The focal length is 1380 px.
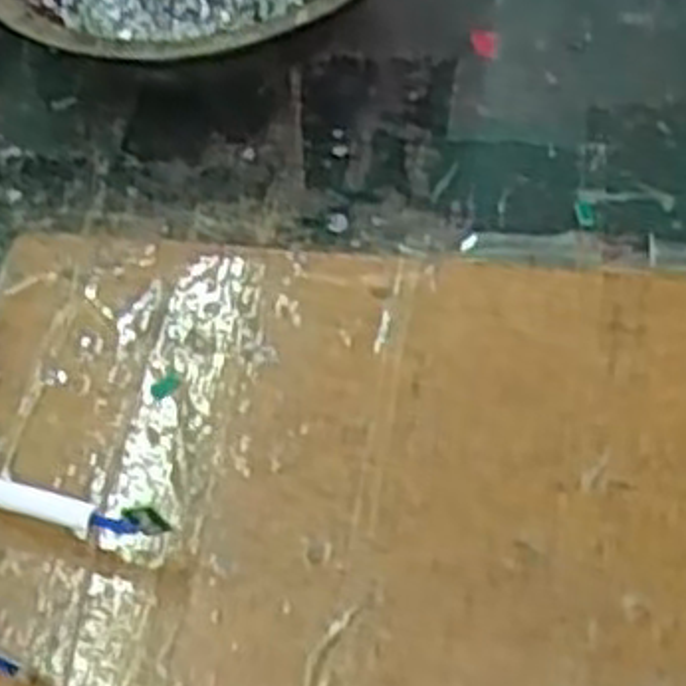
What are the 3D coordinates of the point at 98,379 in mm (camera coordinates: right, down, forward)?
(-57, 9, 325)

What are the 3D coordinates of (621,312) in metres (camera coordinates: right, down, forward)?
(0.065, -0.007, 0.325)

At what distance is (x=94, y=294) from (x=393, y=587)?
4.36 inches

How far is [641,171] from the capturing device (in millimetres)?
353

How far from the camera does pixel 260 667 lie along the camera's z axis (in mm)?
278

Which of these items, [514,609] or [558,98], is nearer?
[514,609]

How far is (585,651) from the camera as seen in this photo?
0.27m

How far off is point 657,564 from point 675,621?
0.044 ft

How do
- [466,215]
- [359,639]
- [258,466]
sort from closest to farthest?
[359,639] → [258,466] → [466,215]

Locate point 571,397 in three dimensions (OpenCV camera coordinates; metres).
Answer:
(0.052, 0.012, 0.311)

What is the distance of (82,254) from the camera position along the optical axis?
1.149 ft

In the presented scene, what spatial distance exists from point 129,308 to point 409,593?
104mm

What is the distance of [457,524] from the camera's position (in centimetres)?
29.3

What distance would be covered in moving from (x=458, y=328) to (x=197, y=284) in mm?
65

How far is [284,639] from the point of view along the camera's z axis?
0.920 feet

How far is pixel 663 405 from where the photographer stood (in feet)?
1.01

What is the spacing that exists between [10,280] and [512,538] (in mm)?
143

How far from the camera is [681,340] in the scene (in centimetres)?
31.8

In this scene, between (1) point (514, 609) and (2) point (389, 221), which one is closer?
(1) point (514, 609)

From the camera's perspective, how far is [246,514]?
0.984ft

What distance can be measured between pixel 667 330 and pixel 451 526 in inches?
2.86

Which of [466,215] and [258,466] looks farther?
[466,215]

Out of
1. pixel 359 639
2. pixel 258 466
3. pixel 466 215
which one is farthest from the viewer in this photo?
pixel 466 215
